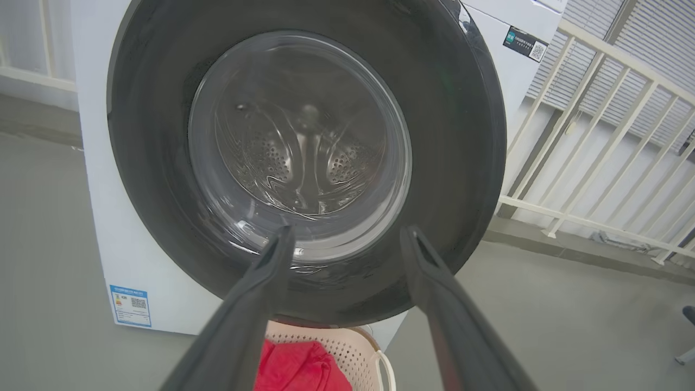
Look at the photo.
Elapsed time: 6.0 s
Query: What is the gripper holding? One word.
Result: Nothing
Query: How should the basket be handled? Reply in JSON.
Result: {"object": "basket", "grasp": "by the rim or handle", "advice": "keep it upright so the contents don't spill"}
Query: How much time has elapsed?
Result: 6.0 s
Query: dist the door at (450,136) to point (178,92) (inches)? Tell me briefly.
Result: Around 13.8 inches, point to point.
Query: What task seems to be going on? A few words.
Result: doing the laundry
